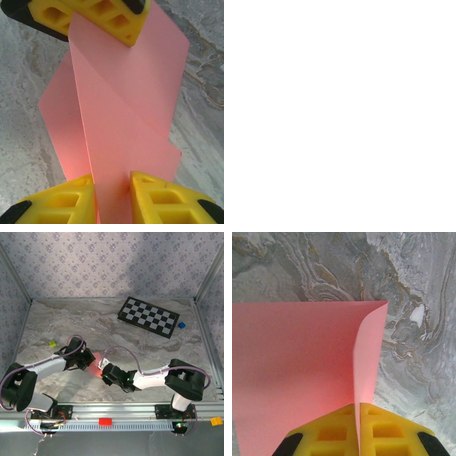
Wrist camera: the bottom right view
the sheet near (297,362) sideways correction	left by 33 mm
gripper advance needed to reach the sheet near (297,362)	15 mm
